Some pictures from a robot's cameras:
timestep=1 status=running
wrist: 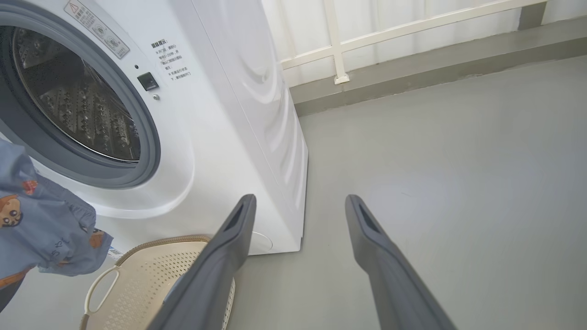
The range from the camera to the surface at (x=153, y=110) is 32.7 centimeters.
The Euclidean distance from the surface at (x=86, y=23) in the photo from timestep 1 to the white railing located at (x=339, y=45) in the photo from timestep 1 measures 89.2 centimeters.
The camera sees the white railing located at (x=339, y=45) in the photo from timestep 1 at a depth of 95.6 centimeters.
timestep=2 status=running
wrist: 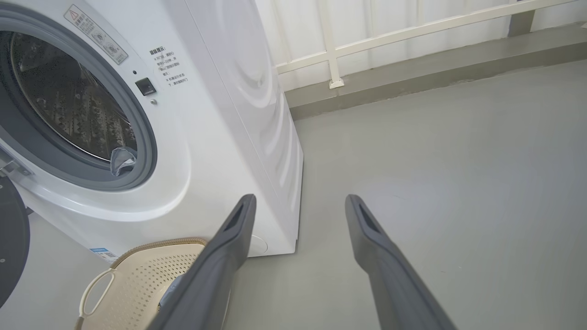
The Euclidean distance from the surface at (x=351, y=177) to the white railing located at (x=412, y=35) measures 71.8 centimeters.
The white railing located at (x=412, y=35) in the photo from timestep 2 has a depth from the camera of 94.0 centimeters.
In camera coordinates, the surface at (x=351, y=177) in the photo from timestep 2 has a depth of 68.5 centimeters.
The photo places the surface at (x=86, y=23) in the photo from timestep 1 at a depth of 25.6 centimeters.
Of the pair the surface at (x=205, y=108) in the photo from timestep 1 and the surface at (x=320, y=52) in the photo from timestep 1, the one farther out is the surface at (x=320, y=52) in the photo from timestep 1.
